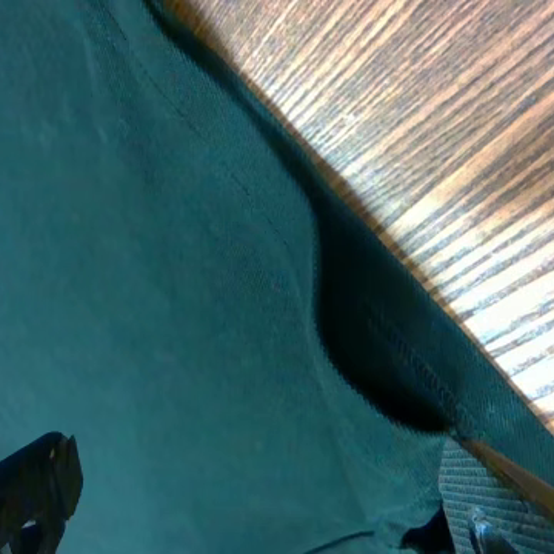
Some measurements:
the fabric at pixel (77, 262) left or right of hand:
Left.
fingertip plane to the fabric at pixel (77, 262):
0.103 m.
